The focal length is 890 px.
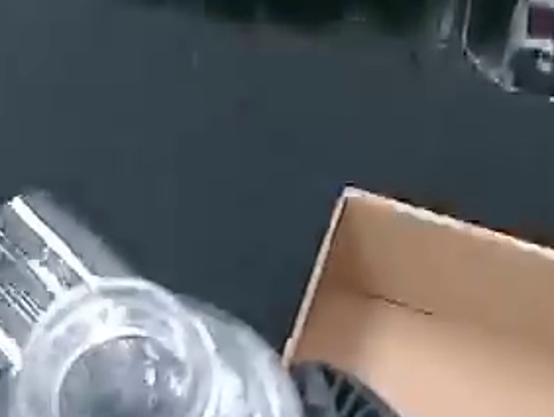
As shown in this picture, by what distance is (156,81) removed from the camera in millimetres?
418

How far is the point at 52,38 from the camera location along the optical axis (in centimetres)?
42.7

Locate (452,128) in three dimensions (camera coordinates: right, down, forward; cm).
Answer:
(8.0, -3.7, 42.6)

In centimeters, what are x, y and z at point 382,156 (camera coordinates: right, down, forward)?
(4.6, -2.3, 40.8)

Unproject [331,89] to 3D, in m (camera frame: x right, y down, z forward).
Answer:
(0.025, -0.056, 0.431)

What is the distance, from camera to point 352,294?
1.179 ft

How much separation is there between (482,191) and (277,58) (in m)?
0.116

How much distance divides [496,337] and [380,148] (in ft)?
0.335

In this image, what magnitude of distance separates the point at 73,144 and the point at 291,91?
0.353 ft

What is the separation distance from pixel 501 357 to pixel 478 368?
0.036 feet

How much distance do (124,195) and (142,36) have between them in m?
0.102

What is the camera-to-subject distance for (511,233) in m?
0.390

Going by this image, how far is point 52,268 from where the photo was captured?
1.009 ft

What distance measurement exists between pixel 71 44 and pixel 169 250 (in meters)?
0.131

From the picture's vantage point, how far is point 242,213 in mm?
375

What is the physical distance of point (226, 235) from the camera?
36.7 centimetres

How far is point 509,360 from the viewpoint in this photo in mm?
348

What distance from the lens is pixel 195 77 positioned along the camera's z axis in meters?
0.423
